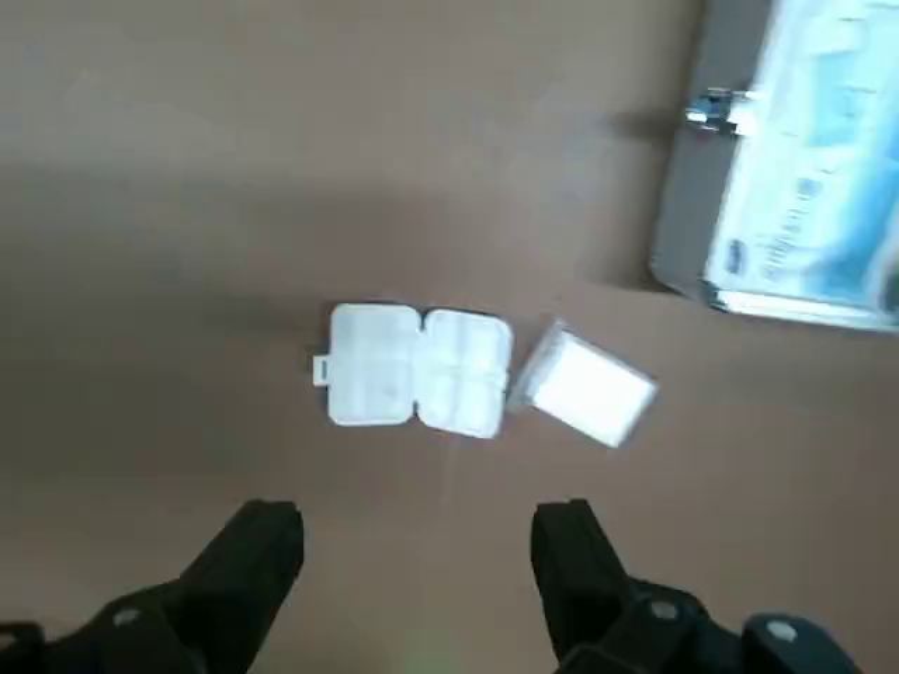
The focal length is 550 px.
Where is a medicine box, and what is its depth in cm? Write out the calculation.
Pixel: (371, 368)
Edge pixels: (313, 359), (508, 377)
Size in pixels = √((508 - 313)² + (377 - 359)²) = 196 px
Physical size ≈ 17.2 cm
Depth = focal length × physical size / size in pixels = 550 × 17.2 / 196 = 48.3 cm
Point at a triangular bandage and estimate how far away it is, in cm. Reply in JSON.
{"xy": [594, 389], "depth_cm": 49.3}
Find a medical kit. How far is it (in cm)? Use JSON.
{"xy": [801, 183], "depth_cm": 37.0}
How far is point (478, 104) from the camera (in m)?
0.44
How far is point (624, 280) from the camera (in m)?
0.48
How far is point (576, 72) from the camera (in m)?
0.43
